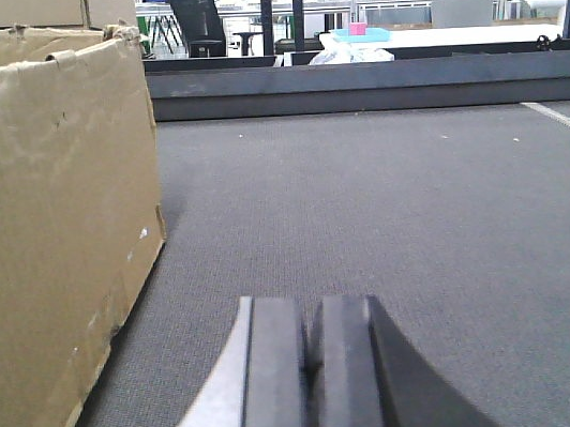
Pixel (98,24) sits 905 millimeters from the camera.
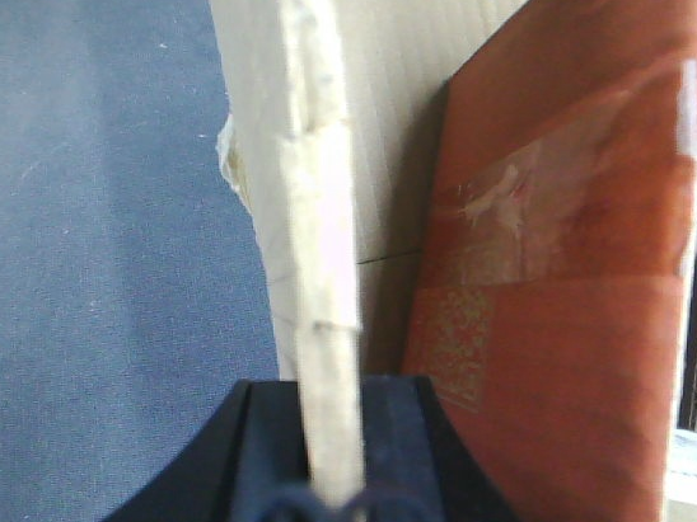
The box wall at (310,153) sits 82 millimeters from the camera.
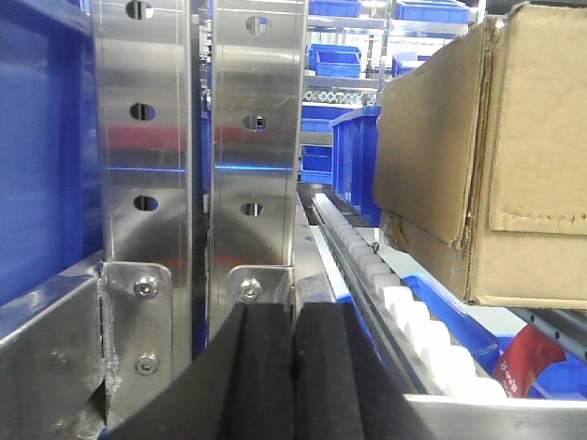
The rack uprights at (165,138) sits 237 millimeters from the camera.
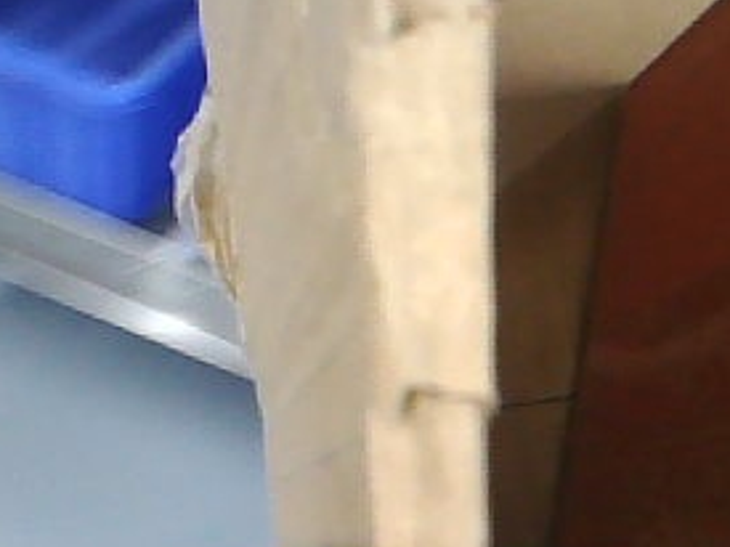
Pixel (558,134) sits 294 millimeters from the camera.
